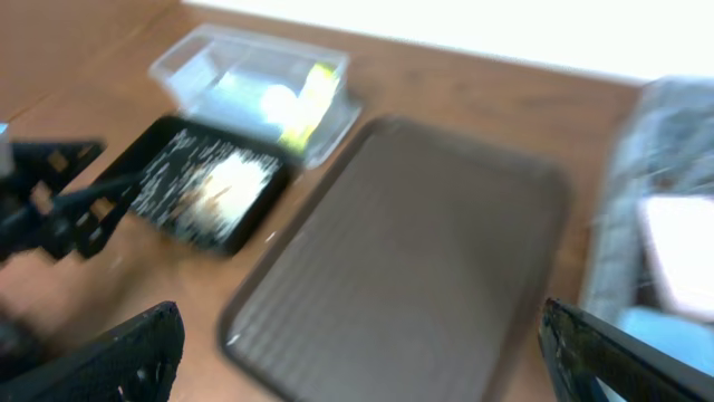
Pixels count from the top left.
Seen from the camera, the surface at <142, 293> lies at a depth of 18 inches.
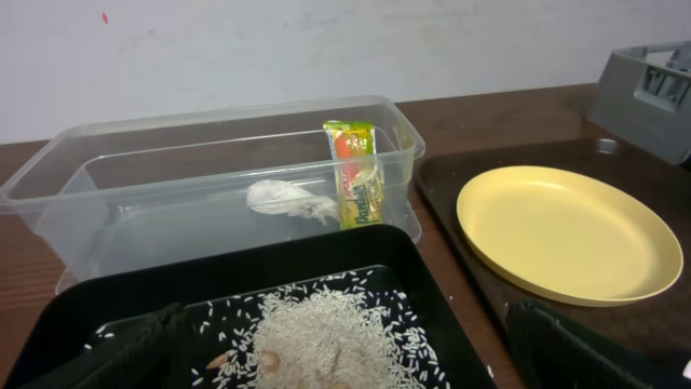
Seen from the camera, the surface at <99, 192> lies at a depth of 9 inches.
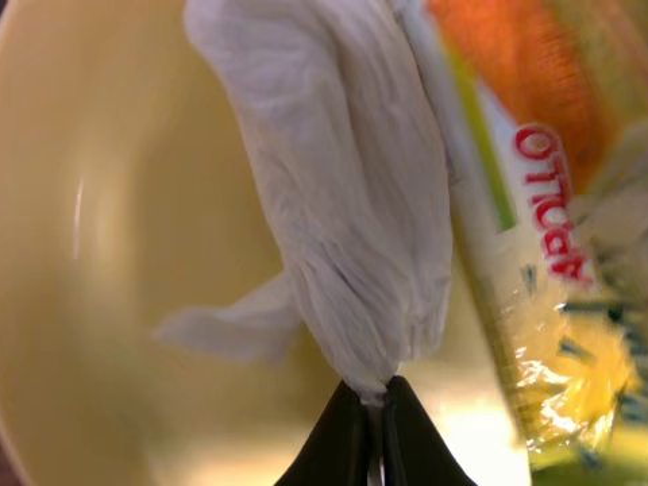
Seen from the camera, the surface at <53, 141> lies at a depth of 3 inches.
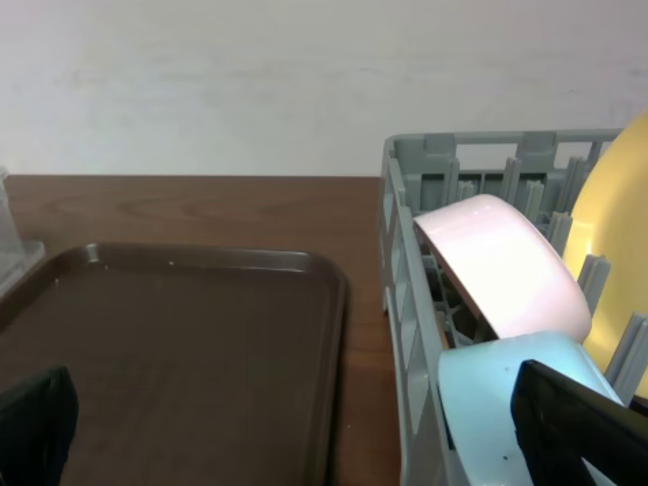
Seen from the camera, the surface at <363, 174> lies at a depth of 24 inches.
